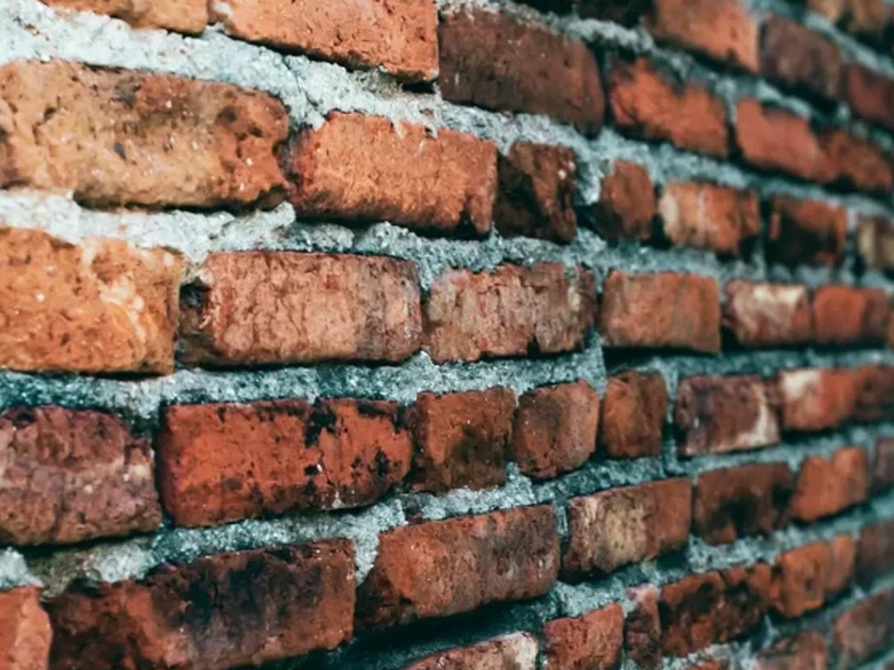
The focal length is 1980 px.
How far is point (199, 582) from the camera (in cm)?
106.4
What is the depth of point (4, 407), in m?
0.98
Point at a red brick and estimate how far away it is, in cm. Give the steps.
Location: (204, 619)
Edges: (52, 651), (351, 582)
Span in pixels = √((351 − 52)² + (651 − 582)²) = 307 px
Physical span ≈ 16.5 cm
Depth = focal length × physical span ÷ span in pixels = 1980 × 16.5 ÷ 307 = 106.4 cm
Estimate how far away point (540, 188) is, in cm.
133.3
